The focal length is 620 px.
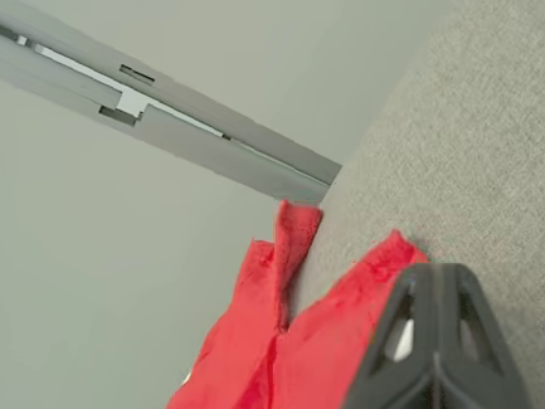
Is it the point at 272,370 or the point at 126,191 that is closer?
the point at 272,370

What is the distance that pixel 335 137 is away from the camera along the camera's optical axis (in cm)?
70.3

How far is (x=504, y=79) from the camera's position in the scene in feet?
0.715

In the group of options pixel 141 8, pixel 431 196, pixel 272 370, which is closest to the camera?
pixel 431 196

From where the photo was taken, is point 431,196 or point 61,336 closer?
point 431,196

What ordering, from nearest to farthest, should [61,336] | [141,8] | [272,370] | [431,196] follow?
[431,196]
[272,370]
[141,8]
[61,336]

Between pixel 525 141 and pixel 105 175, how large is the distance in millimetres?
562

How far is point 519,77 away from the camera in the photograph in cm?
20.8

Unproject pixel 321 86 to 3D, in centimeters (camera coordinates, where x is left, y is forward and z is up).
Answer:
(-5.4, 67.7, 12.7)

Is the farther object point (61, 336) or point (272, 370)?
point (61, 336)

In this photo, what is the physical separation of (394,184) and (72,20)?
45.9 centimetres

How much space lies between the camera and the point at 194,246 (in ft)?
2.420

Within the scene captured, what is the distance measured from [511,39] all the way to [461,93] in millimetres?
31

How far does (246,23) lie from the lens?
64.4 centimetres

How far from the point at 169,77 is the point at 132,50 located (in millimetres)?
40

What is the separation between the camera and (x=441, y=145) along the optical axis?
0.803 feet

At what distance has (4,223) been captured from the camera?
0.708m

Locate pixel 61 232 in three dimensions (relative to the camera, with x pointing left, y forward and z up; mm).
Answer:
(216, 718, -30)

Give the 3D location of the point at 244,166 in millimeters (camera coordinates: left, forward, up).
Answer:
(27, 703, 41)

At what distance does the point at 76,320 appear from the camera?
76.5cm

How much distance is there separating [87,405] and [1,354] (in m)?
0.118

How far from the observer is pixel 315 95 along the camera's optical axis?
0.680 m

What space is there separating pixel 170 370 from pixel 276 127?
33.5 centimetres
